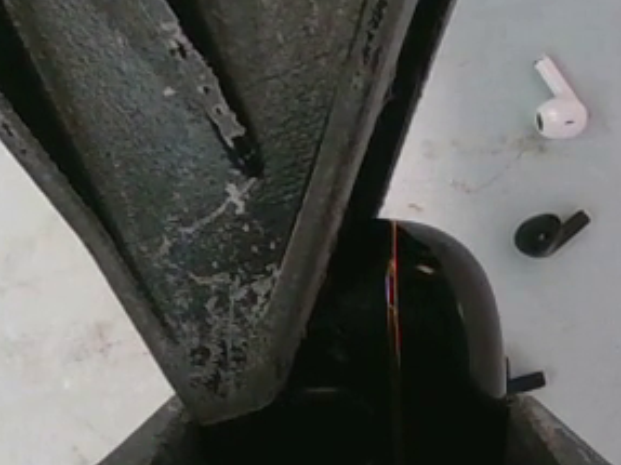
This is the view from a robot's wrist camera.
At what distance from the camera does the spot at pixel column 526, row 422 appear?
Around 12.4 centimetres.
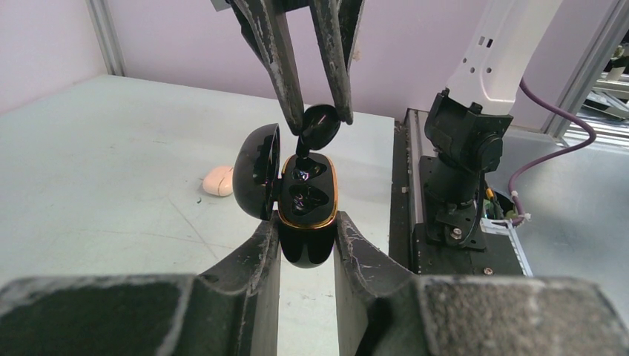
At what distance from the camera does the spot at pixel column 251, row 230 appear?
Around 38.6 centimetres.
